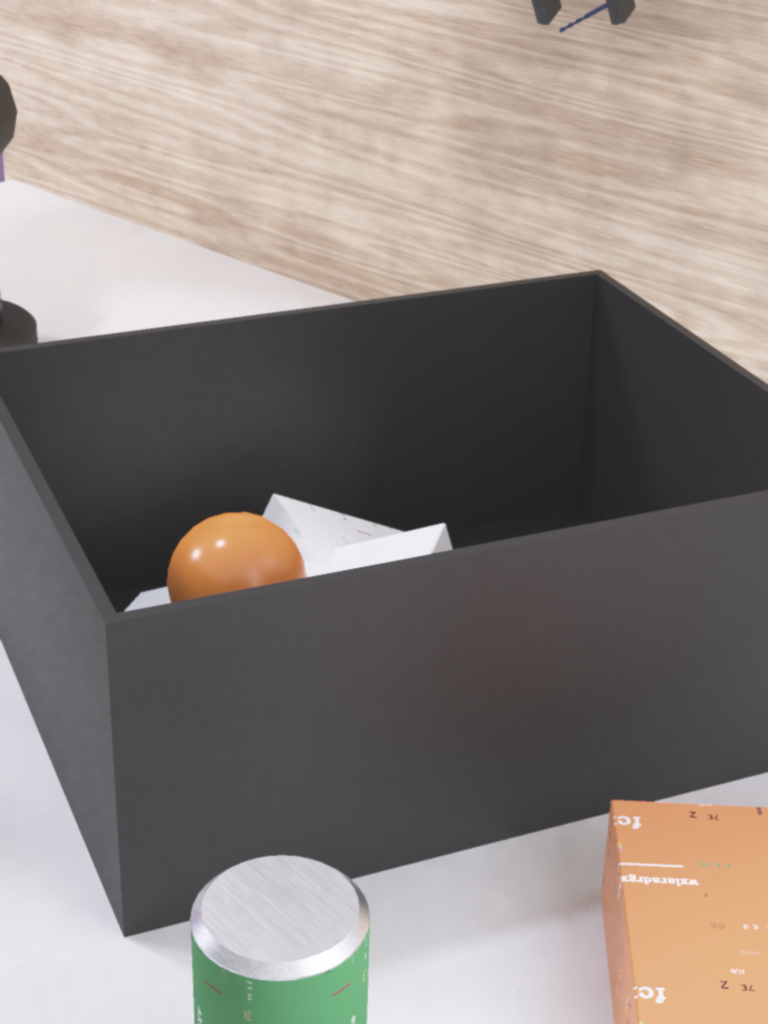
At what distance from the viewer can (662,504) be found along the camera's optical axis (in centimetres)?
106.3

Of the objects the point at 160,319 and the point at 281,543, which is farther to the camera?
the point at 160,319

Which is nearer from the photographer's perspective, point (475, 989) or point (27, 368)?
point (475, 989)

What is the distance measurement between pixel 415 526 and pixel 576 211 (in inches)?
12.74

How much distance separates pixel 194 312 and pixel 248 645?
76.1 cm

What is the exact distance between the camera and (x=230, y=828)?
793 millimetres

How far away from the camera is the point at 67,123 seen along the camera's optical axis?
1.681 meters

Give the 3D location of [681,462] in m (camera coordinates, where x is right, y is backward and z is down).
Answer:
(0.177, -1.034, -0.029)

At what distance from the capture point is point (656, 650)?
0.848m

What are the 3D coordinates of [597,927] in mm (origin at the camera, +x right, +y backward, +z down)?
(100, -812, 194)

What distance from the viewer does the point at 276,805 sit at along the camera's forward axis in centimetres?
79.7

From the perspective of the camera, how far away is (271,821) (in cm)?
80.1

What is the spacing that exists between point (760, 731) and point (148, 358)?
0.399 m

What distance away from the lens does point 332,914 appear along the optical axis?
0.635 m

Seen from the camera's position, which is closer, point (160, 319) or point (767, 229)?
point (767, 229)

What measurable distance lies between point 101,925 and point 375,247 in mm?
787

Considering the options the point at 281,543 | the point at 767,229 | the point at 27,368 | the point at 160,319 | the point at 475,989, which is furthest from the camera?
the point at 160,319

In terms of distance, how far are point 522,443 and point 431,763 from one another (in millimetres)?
354

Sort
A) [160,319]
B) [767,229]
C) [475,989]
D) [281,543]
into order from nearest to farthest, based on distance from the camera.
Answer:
[475,989], [281,543], [767,229], [160,319]

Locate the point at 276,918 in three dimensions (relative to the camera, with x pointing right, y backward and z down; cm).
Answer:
(-3.9, -63.3, 14.8)

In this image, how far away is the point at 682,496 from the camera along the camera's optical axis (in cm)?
104.0

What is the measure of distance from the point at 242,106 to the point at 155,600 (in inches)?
26.33

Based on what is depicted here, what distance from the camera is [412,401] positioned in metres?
1.081
